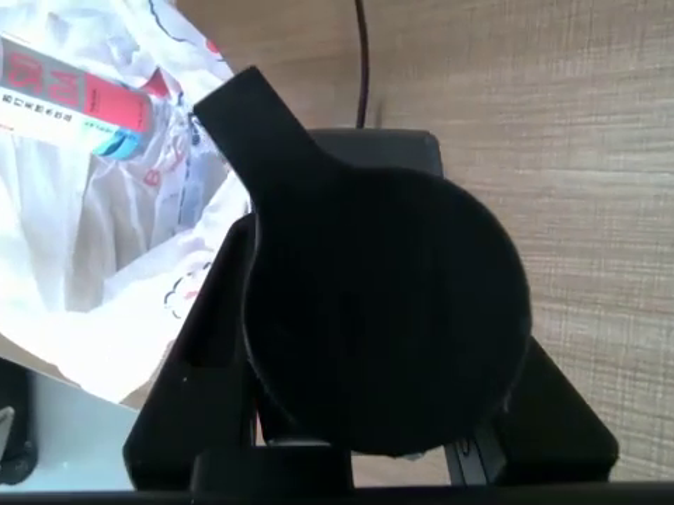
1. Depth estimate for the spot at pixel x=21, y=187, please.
approx. 396 mm
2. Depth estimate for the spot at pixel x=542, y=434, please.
approx. 75 mm
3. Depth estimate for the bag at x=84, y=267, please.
approx. 417 mm
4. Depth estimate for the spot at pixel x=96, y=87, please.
approx. 293 mm
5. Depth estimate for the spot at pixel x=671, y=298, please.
approx. 225 mm
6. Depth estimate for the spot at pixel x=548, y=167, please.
approx. 252 mm
